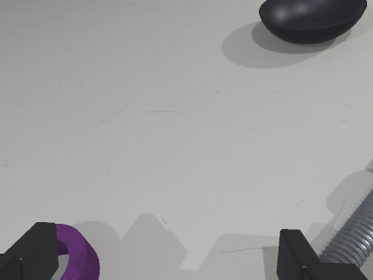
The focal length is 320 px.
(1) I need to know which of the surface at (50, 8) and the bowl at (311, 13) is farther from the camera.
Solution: the surface at (50, 8)
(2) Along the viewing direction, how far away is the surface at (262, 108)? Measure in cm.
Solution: 25.3 cm
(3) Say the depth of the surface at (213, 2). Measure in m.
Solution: 0.427 m
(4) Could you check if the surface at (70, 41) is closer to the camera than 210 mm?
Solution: no
